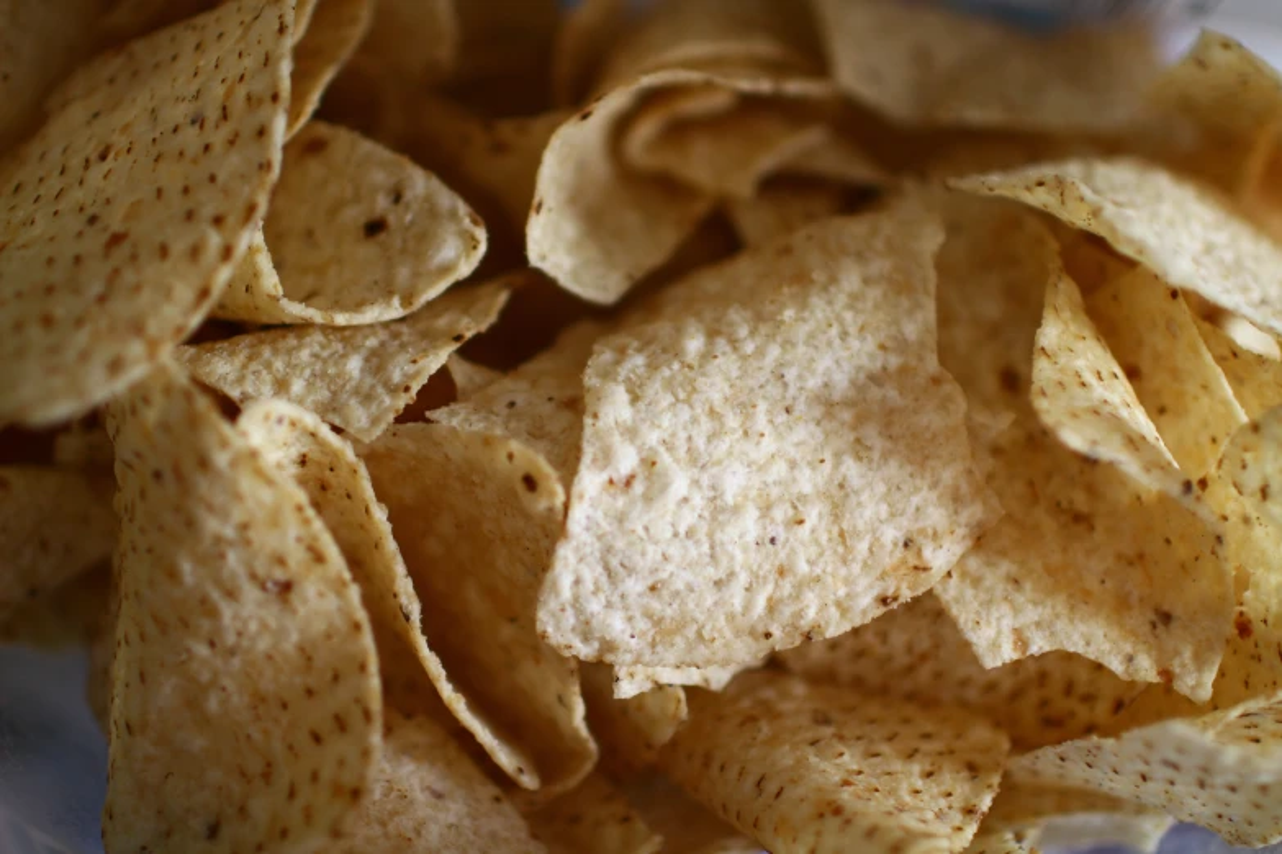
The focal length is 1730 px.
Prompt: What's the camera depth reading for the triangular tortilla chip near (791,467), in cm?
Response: The triangular tortilla chip near (791,467) has a depth from the camera of 18.6 cm.

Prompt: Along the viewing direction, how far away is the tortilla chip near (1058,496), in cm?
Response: The distance from the camera to the tortilla chip near (1058,496) comes out to 19.7 cm.

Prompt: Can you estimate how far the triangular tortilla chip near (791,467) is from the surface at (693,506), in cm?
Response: Taking depth into account, the surface at (693,506) and the triangular tortilla chip near (791,467) are 1.2 cm apart.

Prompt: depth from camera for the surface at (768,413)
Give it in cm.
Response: The camera depth at the surface at (768,413) is 18.7 cm.

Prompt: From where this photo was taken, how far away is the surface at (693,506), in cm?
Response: The z-distance from the camera to the surface at (693,506) is 18.3 cm.

